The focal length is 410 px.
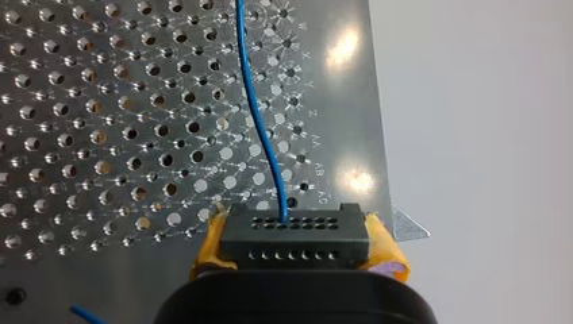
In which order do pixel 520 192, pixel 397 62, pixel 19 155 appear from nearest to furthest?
1. pixel 19 155
2. pixel 397 62
3. pixel 520 192

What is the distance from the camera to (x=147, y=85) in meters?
0.268

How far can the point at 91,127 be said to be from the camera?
26.4 centimetres

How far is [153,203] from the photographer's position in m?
0.270

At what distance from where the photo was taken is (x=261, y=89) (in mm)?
278

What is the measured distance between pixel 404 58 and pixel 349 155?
86 mm

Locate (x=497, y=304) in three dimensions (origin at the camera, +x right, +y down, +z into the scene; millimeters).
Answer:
(168, 105, 327)

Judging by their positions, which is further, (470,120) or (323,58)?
(470,120)

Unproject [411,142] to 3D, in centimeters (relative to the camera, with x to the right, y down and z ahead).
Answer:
(9.4, -2.4, 31.0)

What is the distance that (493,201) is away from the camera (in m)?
0.322

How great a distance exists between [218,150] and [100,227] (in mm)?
91

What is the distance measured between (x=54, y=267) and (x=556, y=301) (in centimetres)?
38.0

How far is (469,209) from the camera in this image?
320 mm

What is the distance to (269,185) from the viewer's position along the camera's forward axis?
28.0 cm

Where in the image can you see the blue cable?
(258, 118)

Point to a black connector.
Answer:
(293, 236)

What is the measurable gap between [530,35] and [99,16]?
31.6 centimetres

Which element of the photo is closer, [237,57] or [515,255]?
[237,57]

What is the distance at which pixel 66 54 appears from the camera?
261 mm
